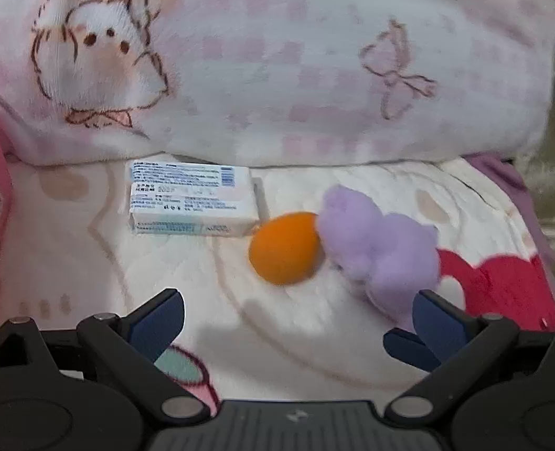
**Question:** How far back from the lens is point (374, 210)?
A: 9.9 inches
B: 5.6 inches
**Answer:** A

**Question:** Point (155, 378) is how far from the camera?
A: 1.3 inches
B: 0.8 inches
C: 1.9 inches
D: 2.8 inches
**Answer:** D

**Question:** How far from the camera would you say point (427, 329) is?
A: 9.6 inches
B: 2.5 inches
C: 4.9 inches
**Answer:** C

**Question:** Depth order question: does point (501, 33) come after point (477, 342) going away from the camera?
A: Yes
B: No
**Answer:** A

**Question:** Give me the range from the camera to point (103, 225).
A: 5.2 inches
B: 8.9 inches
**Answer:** B

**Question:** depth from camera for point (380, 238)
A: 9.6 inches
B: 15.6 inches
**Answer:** A

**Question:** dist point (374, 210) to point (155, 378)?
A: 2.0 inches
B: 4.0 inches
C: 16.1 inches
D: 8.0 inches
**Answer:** D

